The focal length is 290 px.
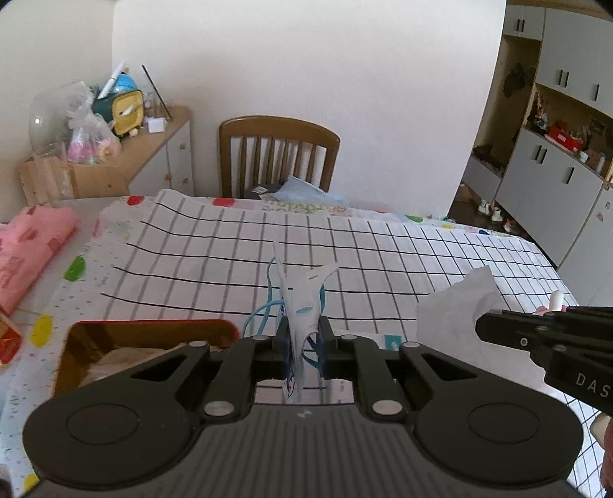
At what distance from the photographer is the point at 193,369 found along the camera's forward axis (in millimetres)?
75

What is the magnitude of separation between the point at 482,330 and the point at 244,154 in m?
1.055

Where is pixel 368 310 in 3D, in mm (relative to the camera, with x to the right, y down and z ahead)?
(85, 72, 365)

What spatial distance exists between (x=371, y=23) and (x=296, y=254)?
958 millimetres

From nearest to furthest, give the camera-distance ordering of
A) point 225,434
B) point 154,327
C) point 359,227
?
point 225,434
point 154,327
point 359,227

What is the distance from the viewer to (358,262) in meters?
0.434

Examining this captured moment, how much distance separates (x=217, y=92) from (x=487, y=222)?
95.35 inches

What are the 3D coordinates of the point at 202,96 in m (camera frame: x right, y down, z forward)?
(-0.382, -0.597, 0.916)

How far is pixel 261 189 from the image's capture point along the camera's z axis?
101.3 centimetres

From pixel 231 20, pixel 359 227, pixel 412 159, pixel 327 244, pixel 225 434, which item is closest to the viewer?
pixel 225 434

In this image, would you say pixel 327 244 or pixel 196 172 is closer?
pixel 327 244

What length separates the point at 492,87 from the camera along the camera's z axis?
2087 mm

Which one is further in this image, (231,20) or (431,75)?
(431,75)

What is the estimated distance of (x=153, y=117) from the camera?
81.7 centimetres

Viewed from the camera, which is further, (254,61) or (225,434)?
(254,61)

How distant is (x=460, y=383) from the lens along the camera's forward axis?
0.206ft

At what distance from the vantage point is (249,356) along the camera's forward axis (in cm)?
8.6

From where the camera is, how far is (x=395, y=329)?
34.4 cm

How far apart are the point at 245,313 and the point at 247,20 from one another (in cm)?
99.5

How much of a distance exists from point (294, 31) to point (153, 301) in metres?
0.987

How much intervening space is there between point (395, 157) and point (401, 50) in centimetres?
47.6

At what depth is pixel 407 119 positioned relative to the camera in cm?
104.7

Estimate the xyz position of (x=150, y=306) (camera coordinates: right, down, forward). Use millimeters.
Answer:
(-192, 65, 320)
